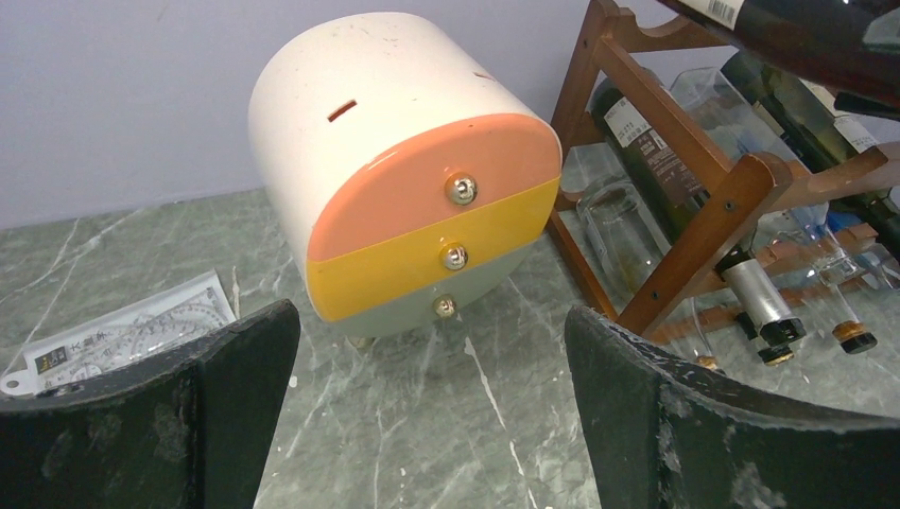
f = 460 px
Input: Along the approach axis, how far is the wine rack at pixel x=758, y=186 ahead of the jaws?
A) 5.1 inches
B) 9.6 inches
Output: A)
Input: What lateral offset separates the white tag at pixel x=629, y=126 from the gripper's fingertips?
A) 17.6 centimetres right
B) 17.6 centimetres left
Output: A)
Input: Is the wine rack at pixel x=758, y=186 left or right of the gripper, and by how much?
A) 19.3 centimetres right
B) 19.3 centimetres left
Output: A)
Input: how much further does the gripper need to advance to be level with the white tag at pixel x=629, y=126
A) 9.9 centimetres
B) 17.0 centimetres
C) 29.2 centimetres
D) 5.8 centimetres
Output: C)
